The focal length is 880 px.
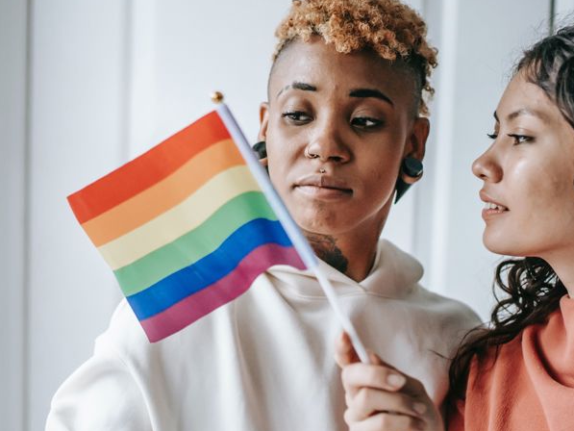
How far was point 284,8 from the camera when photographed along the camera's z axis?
1525 mm

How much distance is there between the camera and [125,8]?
1512mm

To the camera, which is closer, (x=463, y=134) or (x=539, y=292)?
(x=539, y=292)

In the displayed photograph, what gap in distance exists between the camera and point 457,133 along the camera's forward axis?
5.24 ft

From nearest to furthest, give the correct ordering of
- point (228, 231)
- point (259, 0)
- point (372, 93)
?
point (228, 231), point (372, 93), point (259, 0)

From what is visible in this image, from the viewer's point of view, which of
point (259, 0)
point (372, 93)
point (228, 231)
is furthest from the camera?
point (259, 0)

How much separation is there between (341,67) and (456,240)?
60 centimetres

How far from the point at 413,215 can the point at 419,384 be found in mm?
727

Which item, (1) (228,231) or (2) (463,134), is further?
(2) (463,134)

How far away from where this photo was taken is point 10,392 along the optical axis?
60.8 inches

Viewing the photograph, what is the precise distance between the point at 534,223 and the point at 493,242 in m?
0.06

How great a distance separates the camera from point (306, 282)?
1.18 meters

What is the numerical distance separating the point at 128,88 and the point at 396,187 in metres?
0.52

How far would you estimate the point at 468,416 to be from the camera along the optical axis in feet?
3.67

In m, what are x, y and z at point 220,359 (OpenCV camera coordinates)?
(-0.08, 0.18, 1.12)

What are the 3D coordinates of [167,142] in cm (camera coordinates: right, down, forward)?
(-13, -8, 93)

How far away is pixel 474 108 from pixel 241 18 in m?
0.44

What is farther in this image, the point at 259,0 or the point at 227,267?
the point at 259,0

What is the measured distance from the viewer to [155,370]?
3.55 feet

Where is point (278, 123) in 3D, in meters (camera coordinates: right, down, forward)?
(-0.01, -0.12, 1.16)

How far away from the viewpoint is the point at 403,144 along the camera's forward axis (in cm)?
119

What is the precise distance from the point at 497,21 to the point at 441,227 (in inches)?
14.8

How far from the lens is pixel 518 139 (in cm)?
113
